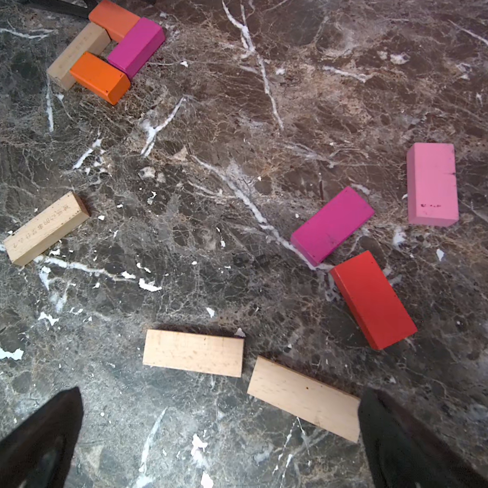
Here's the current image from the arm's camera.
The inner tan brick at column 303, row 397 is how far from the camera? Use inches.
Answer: 7.6 in
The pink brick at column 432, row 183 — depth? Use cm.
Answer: 21.9 cm
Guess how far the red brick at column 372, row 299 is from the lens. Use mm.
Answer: 204 mm
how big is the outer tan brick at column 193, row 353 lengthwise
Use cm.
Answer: 7.5 cm
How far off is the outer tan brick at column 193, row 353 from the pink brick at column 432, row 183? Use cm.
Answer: 22.0 cm
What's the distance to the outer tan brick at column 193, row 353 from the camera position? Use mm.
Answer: 212 mm
